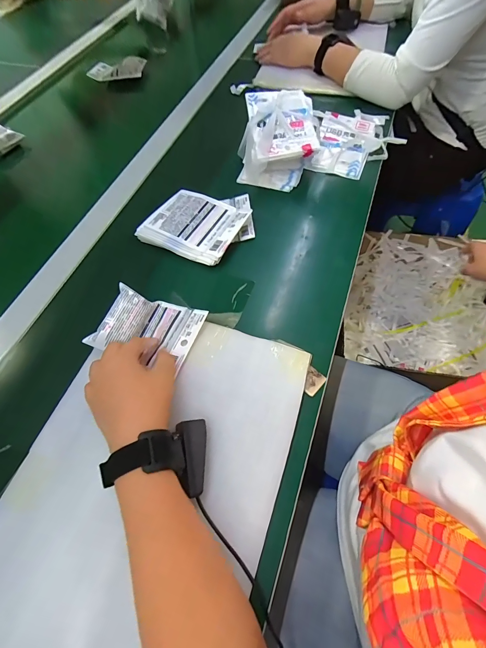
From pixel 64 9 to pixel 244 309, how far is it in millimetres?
1311

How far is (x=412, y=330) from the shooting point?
3.266 ft

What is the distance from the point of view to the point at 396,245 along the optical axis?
0.909 metres

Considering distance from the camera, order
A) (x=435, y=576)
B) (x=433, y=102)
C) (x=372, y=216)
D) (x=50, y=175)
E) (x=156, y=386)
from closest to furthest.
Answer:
(x=435, y=576), (x=156, y=386), (x=433, y=102), (x=372, y=216), (x=50, y=175)

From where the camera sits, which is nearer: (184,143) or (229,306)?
(229,306)

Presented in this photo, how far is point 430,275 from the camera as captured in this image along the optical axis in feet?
3.256

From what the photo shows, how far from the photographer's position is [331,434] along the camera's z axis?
501 millimetres

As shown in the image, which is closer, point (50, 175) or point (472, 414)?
point (472, 414)

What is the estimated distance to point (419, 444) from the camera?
1.143 feet

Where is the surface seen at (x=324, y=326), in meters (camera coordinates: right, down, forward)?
(0.106, 0.004, 0.400)

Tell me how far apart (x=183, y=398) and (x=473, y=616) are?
0.273m

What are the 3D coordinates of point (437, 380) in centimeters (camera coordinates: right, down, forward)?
(41.5, 12.0, 66.0)

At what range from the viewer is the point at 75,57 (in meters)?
0.879

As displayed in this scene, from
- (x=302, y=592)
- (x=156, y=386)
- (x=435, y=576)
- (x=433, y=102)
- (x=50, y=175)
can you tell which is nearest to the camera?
(x=435, y=576)

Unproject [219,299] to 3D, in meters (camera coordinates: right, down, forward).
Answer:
(-0.032, -0.035, 0.430)

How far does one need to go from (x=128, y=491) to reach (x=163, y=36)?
1.230m

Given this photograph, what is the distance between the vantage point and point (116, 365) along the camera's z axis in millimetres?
315

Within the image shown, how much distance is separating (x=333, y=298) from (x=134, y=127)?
141.6 cm

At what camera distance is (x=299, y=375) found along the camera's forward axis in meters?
0.367

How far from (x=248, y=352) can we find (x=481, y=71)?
758mm

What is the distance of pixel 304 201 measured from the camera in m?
0.567

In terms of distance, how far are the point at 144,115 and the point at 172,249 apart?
117.9cm

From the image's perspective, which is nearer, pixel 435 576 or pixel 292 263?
pixel 435 576
